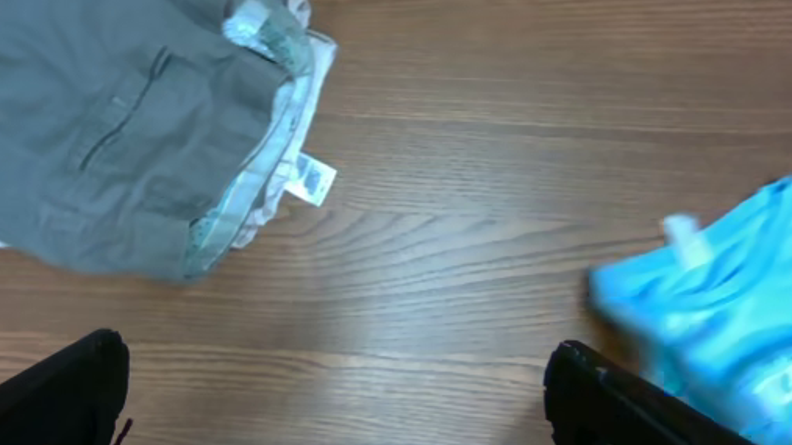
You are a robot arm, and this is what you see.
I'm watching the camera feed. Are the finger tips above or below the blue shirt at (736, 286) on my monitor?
below
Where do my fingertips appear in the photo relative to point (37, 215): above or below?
below
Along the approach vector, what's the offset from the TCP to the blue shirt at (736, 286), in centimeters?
~25.6 centimeters
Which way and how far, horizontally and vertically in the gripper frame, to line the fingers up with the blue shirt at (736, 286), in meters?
0.320 meters to the right and 0.184 meters down
